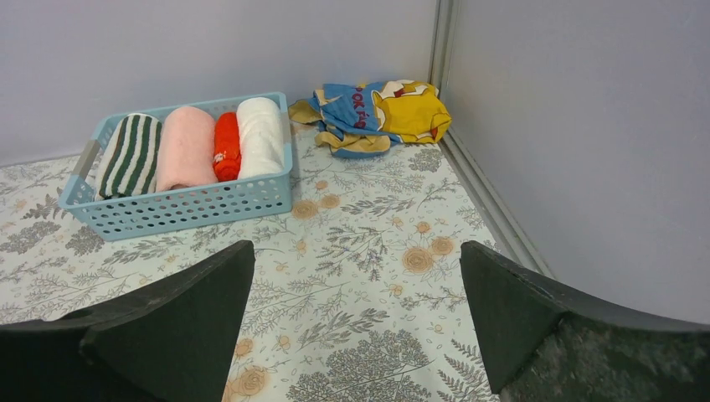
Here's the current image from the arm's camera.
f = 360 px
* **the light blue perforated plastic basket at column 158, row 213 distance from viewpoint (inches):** 19.0
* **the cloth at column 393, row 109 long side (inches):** 10.4
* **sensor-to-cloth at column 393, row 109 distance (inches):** 25.3
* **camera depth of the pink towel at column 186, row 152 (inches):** 20.0
